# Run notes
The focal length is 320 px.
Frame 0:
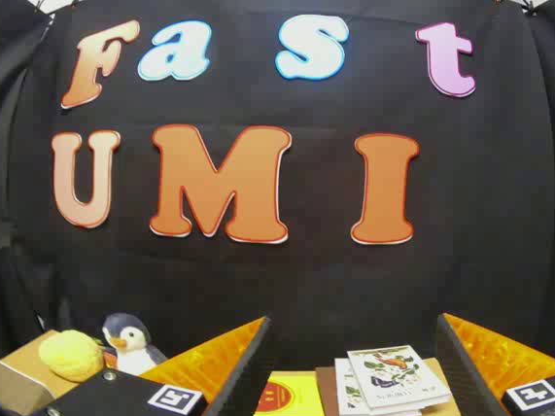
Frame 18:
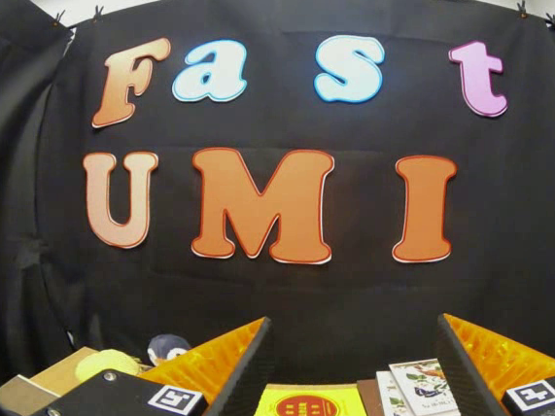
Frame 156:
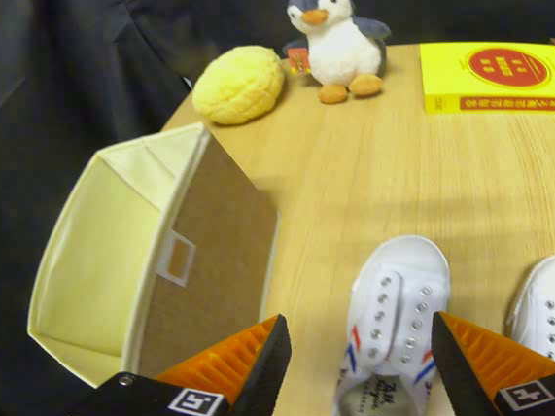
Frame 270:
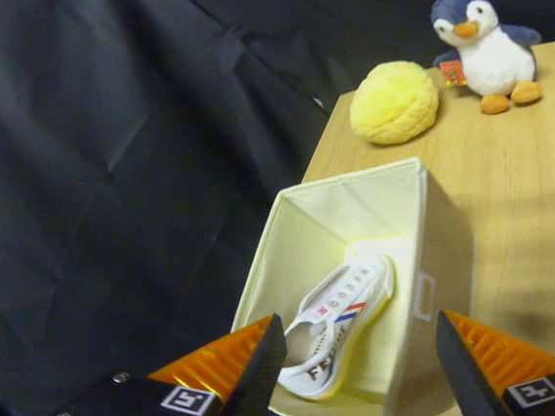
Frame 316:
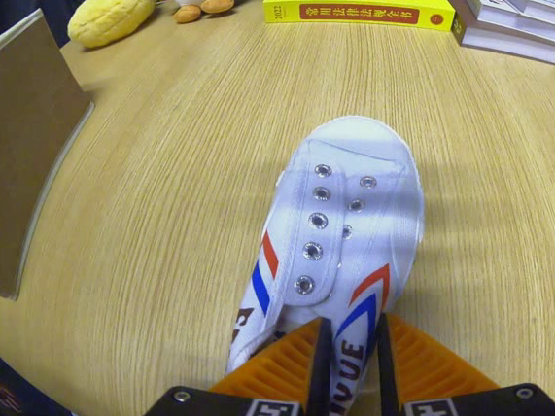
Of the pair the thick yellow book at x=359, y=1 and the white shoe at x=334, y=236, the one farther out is the thick yellow book.
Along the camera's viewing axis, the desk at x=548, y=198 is 17.0 centimetres out.
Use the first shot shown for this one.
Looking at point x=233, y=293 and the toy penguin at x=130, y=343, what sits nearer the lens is the toy penguin at x=130, y=343.
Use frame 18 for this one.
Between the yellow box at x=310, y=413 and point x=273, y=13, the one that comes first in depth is the yellow box at x=310, y=413.
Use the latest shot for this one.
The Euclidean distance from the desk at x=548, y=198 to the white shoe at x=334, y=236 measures 17.0 centimetres.
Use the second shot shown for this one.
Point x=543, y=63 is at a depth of 67.2 centimetres.
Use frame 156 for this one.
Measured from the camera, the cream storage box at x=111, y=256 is 36.1 centimetres away.
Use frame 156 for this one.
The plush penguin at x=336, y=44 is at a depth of 41.5 centimetres.
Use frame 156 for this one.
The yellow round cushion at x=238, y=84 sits 47.1 centimetres from the camera.
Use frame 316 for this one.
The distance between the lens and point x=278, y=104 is 26.5 centimetres.
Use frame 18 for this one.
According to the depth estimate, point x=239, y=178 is 80.6 centimetres from the camera.
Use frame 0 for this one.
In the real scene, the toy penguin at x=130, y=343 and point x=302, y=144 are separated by 64.4 centimetres, point to point.
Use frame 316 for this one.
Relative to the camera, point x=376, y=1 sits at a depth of 31.0 centimetres.
